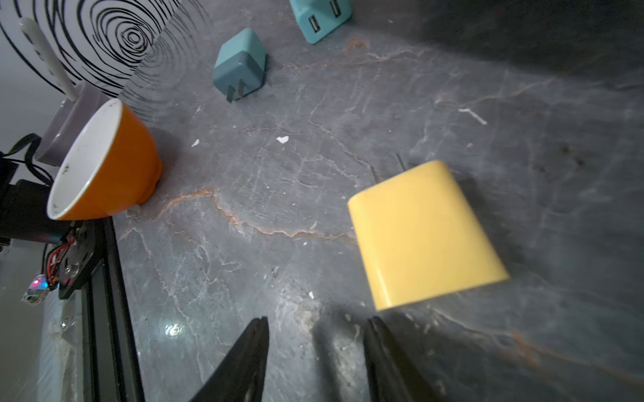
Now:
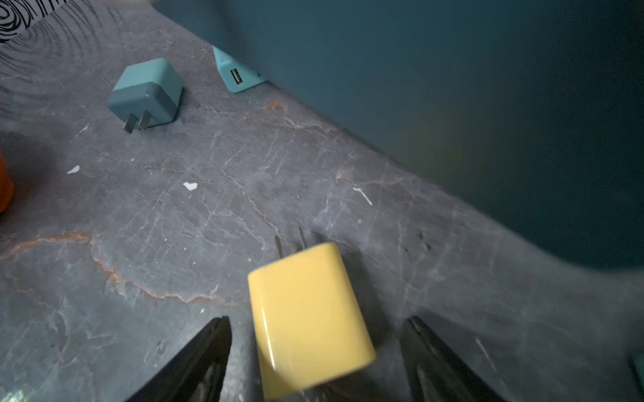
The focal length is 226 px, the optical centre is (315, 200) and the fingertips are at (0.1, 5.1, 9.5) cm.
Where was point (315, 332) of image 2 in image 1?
[429, 248]
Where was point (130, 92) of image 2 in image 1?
[227, 65]
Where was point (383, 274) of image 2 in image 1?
[507, 200]
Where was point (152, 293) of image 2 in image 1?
[263, 230]
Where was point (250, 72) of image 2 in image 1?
[327, 15]
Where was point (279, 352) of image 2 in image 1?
[388, 268]
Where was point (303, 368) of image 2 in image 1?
[419, 281]
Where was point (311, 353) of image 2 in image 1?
[425, 268]
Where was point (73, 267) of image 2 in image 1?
[205, 214]
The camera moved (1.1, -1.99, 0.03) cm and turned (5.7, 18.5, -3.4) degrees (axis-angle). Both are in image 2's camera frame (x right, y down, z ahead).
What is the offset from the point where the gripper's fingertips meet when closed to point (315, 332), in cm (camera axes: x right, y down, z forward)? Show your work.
Same point in image 1: (429, 248)
Lens distortion: small, but non-square pixels can throw off triangulation
Depth by eye ~ 8.0 cm
Right of the camera ~ 0.0 cm
Down from the camera ~ 4.4 cm
Offset = (right, down, depth) - fingertips = (0.0, 4.4, 8.0) - (0.1, 5.1, 9.5) = (-0.1, -0.7, -1.5) cm
Between the fingers? maybe
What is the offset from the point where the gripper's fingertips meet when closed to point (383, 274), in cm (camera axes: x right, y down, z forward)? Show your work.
Same point in image 1: (507, 200)
Lens distortion: small, but non-square pixels can throw off triangulation
Depth by eye ~ 10.9 cm
Right of the camera ~ 3.3 cm
Down from the camera ~ 3.3 cm
Offset = (right, down, depth) - fingertips = (3.3, 3.3, 10.9) - (0.1, 5.1, 9.5) = (3.2, -1.8, 1.4) cm
Between the fingers? no
